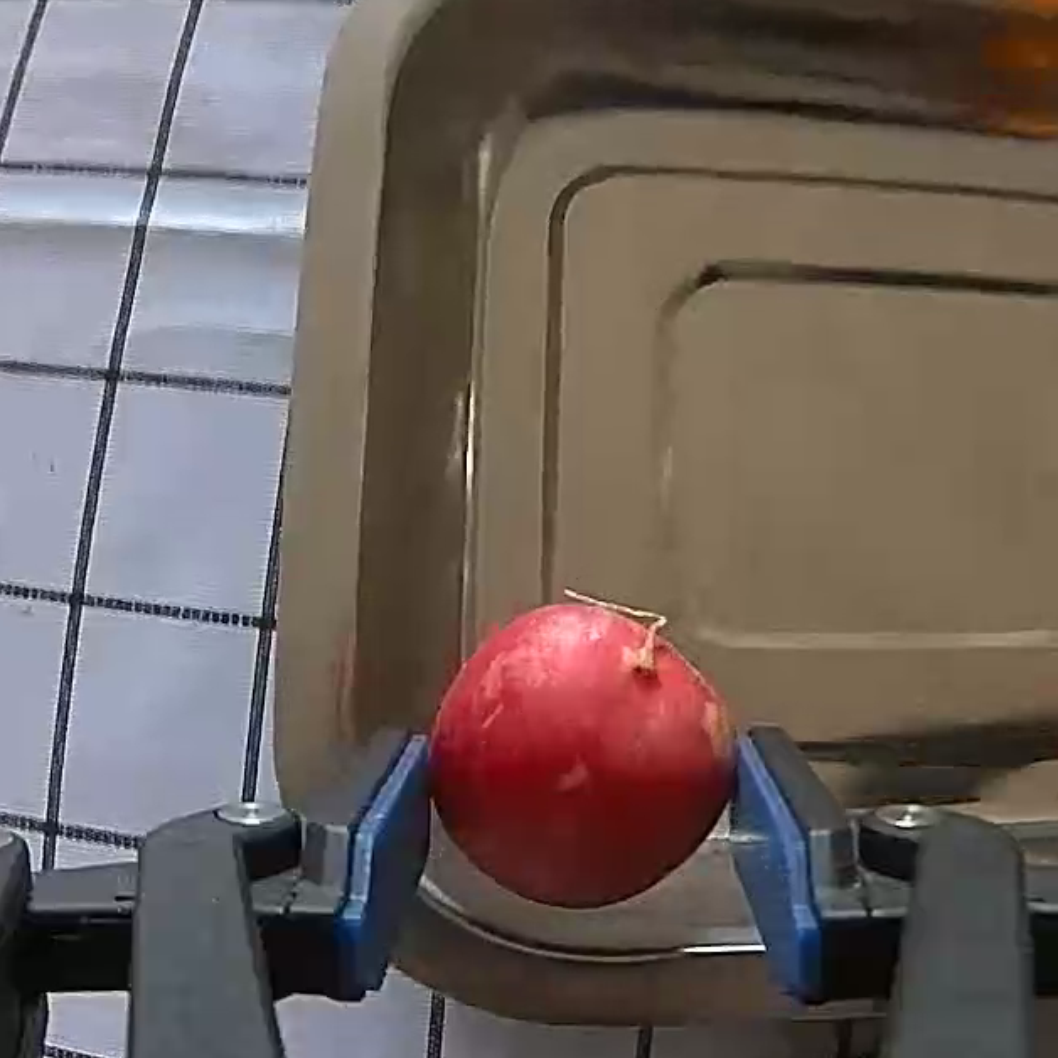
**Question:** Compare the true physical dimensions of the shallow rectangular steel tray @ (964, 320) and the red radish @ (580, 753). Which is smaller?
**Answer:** red radish

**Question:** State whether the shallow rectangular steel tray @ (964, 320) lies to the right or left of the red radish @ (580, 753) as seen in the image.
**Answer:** right

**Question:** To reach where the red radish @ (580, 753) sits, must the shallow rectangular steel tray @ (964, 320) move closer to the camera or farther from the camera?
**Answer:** closer

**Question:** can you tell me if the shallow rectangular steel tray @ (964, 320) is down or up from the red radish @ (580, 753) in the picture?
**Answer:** up

